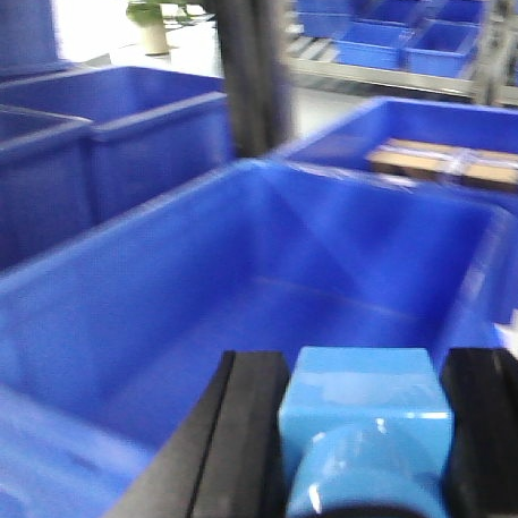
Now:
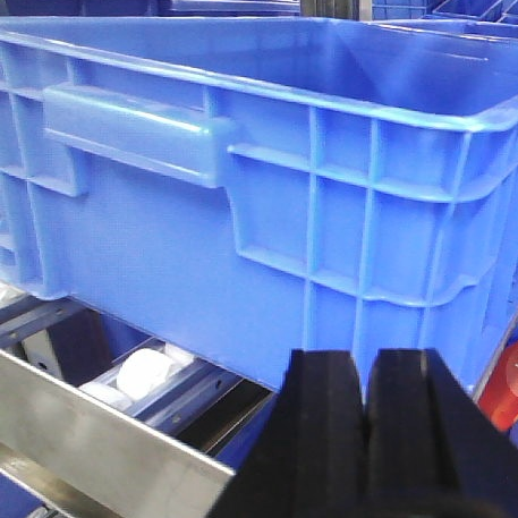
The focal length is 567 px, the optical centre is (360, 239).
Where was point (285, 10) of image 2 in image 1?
[209, 108]
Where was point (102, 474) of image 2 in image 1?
out of view
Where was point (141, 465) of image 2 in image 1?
out of view
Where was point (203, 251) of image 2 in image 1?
out of view
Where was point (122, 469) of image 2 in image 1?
out of view
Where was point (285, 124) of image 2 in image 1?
hidden
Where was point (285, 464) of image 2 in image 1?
on the gripper
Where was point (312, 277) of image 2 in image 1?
out of view
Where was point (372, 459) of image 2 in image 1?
on the gripper
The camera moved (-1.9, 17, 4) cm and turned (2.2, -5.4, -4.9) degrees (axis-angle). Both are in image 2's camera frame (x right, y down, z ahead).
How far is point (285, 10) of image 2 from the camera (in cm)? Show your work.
In image 1: (209, 108)
Lens distortion: small
With the camera's turn undone = (209, 108) rotated by (-2.2, 5.4, 4.9) degrees = (276, 123)
Parallax in y = 123 - 10 = 113 px
Pixels from centre = 123 - 239 = -116 px
Depth = (focal length × move down - pixels from centre × move ahead) / parallax = (567 × 17 - (-116) × 4) / 113 = (9639 - (-464)) / 113 = 10103 / 113 = 89.4 cm
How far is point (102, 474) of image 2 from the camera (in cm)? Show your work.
In image 1: out of view, so can't triangulate
Depth by eye ≈ 26.0 cm
